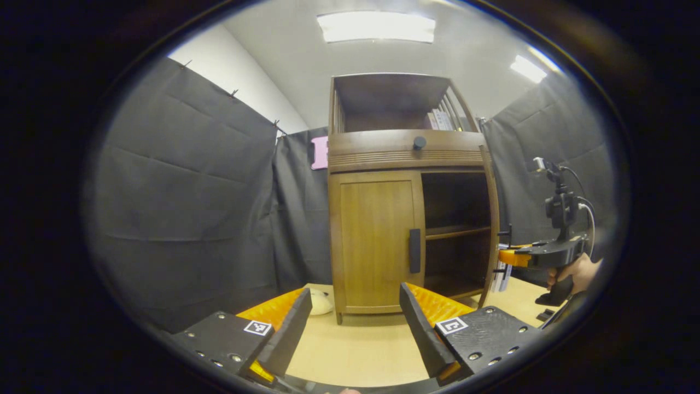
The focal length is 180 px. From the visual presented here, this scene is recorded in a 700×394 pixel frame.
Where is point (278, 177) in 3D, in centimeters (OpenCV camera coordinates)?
(-54.3, -19.4, 123.5)

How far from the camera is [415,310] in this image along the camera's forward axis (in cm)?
9.6

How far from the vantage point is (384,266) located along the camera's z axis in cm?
50.0

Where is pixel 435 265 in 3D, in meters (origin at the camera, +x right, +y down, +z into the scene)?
(0.464, 0.405, 0.814)

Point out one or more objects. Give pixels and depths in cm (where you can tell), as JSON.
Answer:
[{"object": "shoe cabinet", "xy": [405, 153], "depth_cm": 53.9}, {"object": "shelf", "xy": [456, 231]}]

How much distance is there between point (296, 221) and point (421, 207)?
0.918m

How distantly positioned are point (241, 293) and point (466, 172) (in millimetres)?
1300

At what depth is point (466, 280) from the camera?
0.578 m

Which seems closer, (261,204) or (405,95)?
(405,95)

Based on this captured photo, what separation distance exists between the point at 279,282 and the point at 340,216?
3.396 ft

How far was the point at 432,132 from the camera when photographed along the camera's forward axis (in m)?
0.533

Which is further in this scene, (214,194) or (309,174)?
(309,174)

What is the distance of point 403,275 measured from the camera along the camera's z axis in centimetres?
48.8

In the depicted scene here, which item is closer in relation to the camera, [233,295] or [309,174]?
[233,295]

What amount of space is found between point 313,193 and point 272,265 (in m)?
0.656

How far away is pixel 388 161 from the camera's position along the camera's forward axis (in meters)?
0.542

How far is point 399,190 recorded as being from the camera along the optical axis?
523 mm

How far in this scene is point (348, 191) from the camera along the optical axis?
0.539 metres
